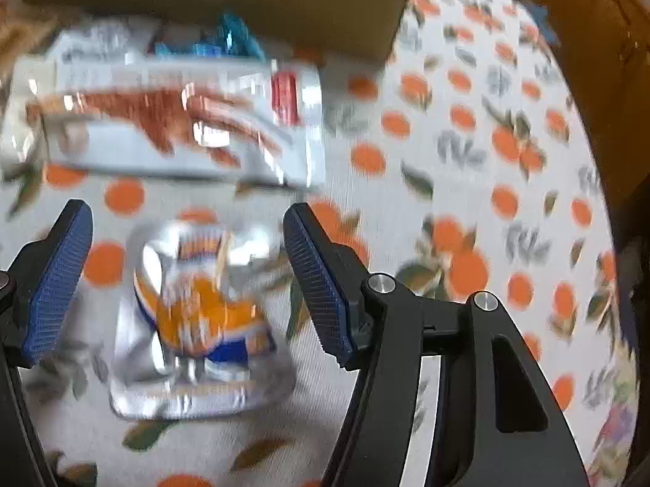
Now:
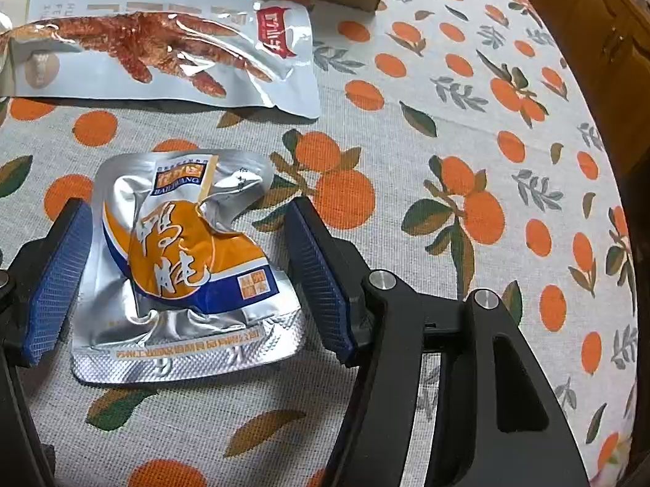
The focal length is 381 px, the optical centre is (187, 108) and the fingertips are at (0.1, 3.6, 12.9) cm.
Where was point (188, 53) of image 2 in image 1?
[206, 125]
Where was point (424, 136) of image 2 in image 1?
[421, 197]
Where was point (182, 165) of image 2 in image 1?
[201, 239]
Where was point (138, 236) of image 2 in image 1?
[165, 302]
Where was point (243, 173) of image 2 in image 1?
[253, 246]
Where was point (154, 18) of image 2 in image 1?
[175, 94]
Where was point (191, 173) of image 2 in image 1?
[209, 248]
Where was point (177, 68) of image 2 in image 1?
[197, 140]
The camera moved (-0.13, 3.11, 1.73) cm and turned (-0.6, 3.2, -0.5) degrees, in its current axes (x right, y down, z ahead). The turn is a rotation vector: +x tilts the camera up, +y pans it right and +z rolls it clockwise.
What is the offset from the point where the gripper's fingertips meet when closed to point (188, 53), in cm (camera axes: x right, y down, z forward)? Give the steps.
Same point in image 1: (206, 125)
Lens distortion: small
Without the rotation = (206, 125) rotated by (0.6, -3.2, 0.5) degrees = (185, 121)
Disparity in y = 121 - 53 = 68 px
Pixels from centre = 121 - 108 = 13 px
Depth = (focal length × move down - pixels from centre × move ahead) / disparity = (381 × 3.11 - 13 × 1.73) / 68 = (1184.91 - 22.49) / 68 = 1162.42 / 68 = 17.1 cm
Right of the camera = (x - centre x) × depth / focal length = (188 - 187) × 17.1 / 381 = 0.0 cm
Down from the camera = (y - centre y) × depth / focal length = (53 - 108) × 17.1 / 381 = -2.5 cm
From the fingertips = (right, down, depth) - fingertips = (0.0, -2.5, 17.1) - (0.1, 3.6, 12.9) = (-0.1, -6.1, 4.2) cm
Between the fingers? no
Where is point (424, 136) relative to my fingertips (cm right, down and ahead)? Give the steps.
Same point in image 1: (421, 197)
Lens distortion: too large to triangulate
Estimated depth ≈ 14.8 cm
Right of the camera ≈ 10.7 cm
Down from the camera ≈ 1.2 cm
From the fingertips = (right, down, depth) - fingertips = (10.7, 1.2, 14.8) - (0.1, 3.6, 12.9) = (10.6, -2.4, 1.9) cm
Between the fingers? no
